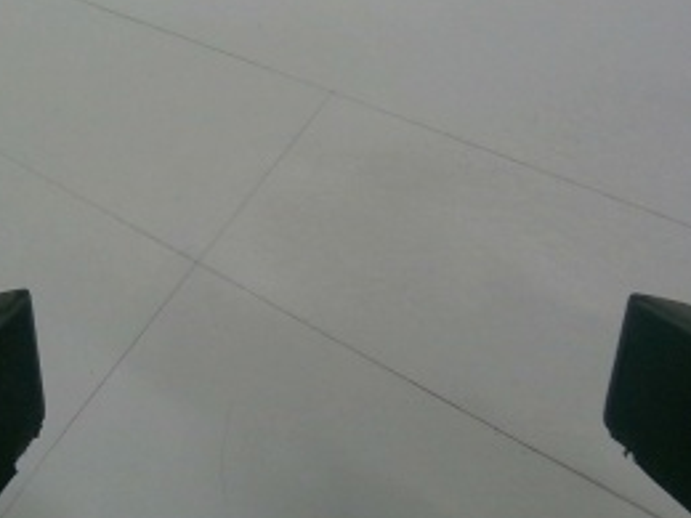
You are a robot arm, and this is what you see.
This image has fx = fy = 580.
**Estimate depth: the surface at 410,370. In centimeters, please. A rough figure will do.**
It's about 18 cm away.

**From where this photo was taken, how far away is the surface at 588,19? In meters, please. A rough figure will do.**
Its depth is about 0.25 m.

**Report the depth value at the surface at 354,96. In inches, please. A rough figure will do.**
Approximately 9 in.

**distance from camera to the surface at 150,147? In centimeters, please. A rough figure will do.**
It's roughly 23 cm from the lens.

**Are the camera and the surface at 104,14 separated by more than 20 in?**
Nope.

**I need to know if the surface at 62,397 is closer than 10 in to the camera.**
Yep.

